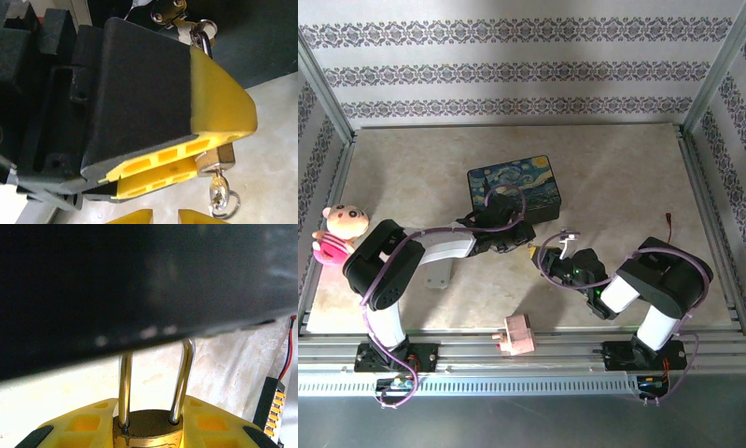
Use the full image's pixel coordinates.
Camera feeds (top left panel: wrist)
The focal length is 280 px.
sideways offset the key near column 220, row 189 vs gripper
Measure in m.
right by 0.023
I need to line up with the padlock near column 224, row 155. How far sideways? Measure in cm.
right by 2.4
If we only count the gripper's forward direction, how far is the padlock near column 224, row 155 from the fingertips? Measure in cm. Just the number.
2.5
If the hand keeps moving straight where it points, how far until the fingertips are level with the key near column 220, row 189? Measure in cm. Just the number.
2.3
